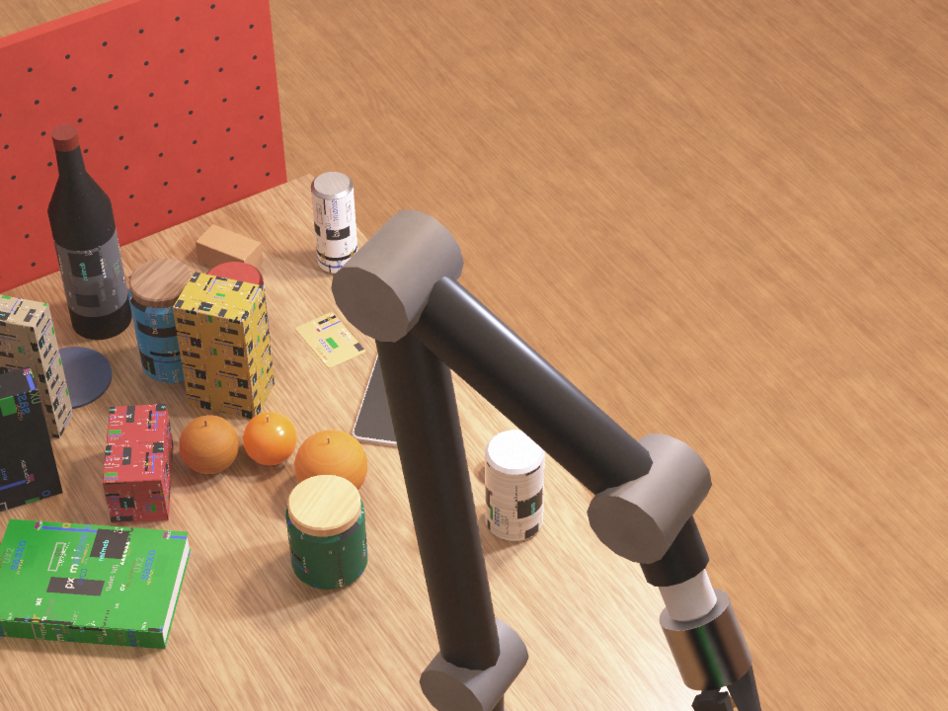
For the bottle at (87, 245), the width is 0.07 m.
The overall length of the jar at (327, 532) works out to 0.13 m.
The real width of the jar at (327, 532) is roughly 0.08 m.
The camera is separated from the jar at (327, 532) by 2.11 m.
